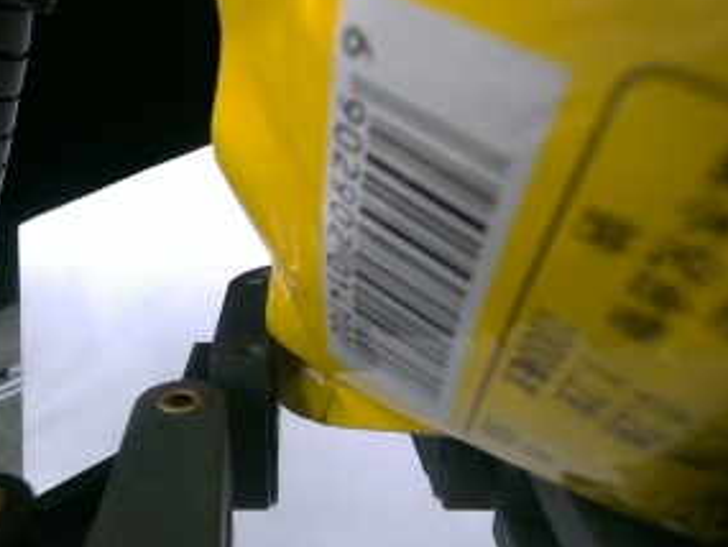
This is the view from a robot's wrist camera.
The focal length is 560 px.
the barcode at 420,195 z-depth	51mm
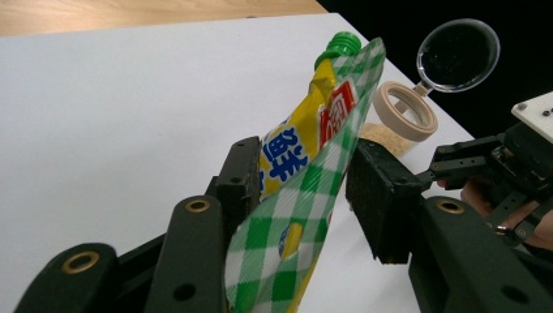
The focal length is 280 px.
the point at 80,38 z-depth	307mm
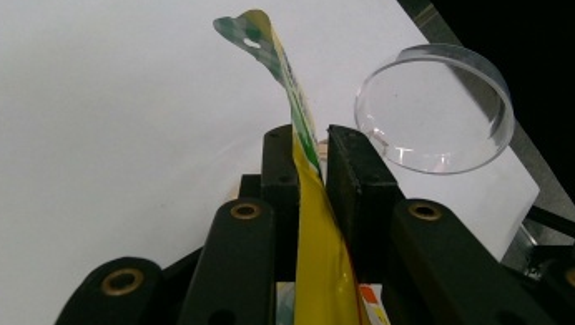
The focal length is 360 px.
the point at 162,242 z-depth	261mm
